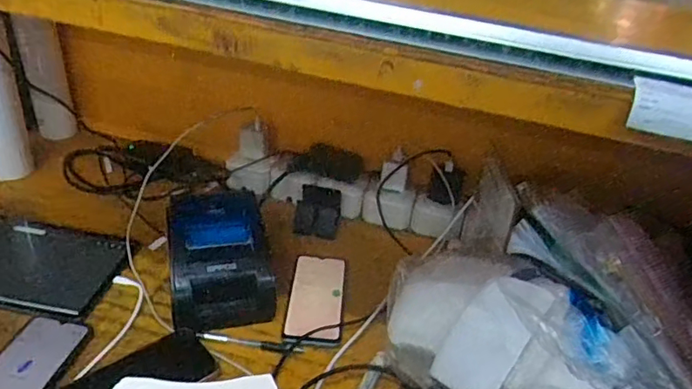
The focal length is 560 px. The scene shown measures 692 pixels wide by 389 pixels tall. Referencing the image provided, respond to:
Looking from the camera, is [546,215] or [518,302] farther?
[546,215]

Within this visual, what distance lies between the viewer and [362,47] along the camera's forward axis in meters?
0.46

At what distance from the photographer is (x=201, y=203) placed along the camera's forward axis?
75.6cm

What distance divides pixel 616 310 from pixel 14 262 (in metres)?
0.74

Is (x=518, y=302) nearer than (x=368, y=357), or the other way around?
(x=518, y=302)

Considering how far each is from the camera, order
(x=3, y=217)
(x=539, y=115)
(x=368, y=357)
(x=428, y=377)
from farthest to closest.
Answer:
(x=3, y=217) > (x=368, y=357) > (x=428, y=377) > (x=539, y=115)

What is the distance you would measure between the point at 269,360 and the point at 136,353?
15.5cm

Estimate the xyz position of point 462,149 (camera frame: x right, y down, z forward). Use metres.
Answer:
(0.168, -0.065, 0.816)

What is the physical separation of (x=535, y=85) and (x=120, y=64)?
30.78 inches

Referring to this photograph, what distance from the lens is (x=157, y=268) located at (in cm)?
77.1

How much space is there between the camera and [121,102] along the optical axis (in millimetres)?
1008

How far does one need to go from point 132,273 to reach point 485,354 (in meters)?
0.48

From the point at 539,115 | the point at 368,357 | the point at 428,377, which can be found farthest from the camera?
the point at 368,357

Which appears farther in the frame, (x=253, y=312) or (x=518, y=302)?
(x=253, y=312)

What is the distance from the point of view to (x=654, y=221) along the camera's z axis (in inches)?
23.62

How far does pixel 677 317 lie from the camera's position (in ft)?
2.04

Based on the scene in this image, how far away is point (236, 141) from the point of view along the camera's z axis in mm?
929

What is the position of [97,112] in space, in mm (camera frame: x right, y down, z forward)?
(-450, -149, 1019)

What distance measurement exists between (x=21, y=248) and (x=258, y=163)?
0.36 metres

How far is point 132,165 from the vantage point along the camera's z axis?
94.2 cm

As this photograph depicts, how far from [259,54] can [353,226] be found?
1.545 feet

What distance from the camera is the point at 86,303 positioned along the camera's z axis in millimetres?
711

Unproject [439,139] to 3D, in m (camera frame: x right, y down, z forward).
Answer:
(0.142, -0.082, 0.854)
